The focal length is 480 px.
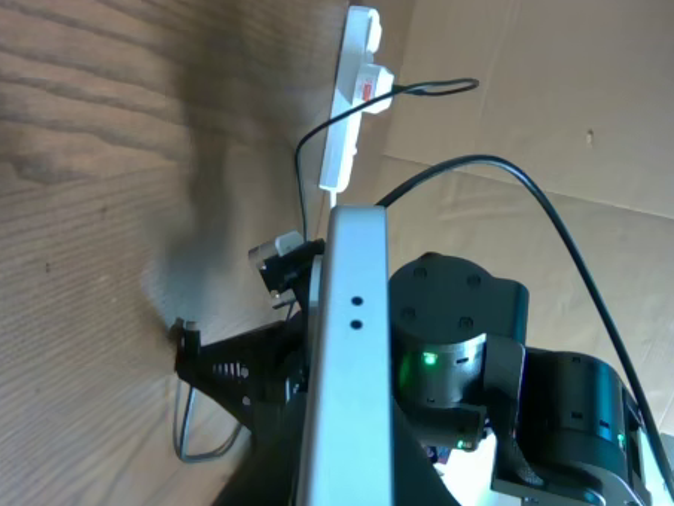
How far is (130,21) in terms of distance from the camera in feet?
0.704

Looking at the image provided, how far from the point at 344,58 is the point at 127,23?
0.350m

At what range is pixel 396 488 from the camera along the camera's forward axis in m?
0.061

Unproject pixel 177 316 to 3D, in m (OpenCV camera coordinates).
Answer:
(-0.108, 0.043, 0.328)

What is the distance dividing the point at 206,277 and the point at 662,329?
3.005 ft

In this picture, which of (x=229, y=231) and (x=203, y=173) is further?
(x=229, y=231)

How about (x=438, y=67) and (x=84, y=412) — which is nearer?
(x=84, y=412)

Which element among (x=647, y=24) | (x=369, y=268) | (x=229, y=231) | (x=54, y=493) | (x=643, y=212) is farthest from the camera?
(x=643, y=212)

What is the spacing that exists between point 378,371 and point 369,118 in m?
0.726

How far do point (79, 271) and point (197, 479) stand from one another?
11.57 inches

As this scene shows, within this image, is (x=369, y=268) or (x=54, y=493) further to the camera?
(x=54, y=493)

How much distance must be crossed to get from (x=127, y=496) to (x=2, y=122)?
0.262 meters

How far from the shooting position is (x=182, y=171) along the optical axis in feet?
0.948

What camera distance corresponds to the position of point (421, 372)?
0.226 metres

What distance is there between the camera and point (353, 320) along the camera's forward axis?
0.088 metres

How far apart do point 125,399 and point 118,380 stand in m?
0.019

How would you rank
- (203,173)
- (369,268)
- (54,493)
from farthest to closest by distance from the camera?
(203,173)
(54,493)
(369,268)

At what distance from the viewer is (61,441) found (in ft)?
0.796

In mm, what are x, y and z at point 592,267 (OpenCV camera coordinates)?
(491, 27, 926)

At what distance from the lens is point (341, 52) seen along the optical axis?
1.738 feet

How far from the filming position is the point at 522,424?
0.267m

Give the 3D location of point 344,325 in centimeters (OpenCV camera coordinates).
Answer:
(0.1, 1.3, 8.7)

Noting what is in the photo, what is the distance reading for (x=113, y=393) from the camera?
27.7 centimetres
